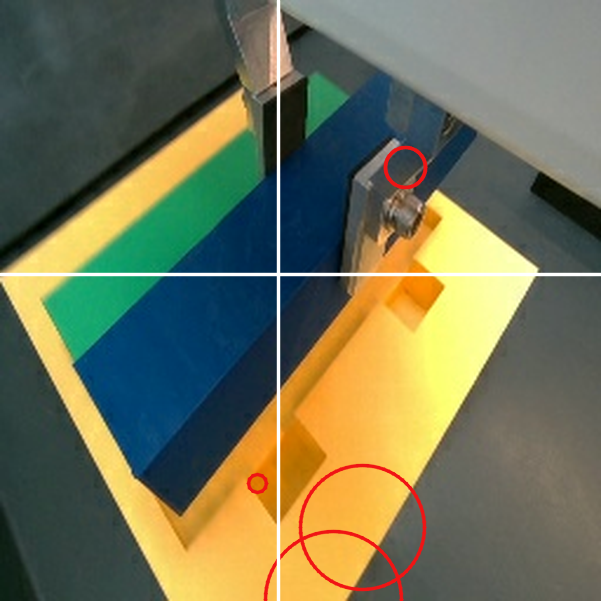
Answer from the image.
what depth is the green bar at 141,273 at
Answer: 186 millimetres.
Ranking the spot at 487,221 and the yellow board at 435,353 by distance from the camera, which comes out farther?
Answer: The spot at 487,221.
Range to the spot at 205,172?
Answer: 215 millimetres.
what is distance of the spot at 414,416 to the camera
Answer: 181 millimetres.
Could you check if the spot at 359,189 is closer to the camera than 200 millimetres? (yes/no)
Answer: Yes.
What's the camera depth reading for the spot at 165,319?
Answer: 111 millimetres.
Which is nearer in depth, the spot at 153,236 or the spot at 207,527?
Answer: The spot at 207,527.
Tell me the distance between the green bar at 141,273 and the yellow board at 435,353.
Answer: 156 millimetres.
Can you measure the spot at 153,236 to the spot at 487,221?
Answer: 260 millimetres.
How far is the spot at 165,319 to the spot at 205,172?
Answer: 122 millimetres.
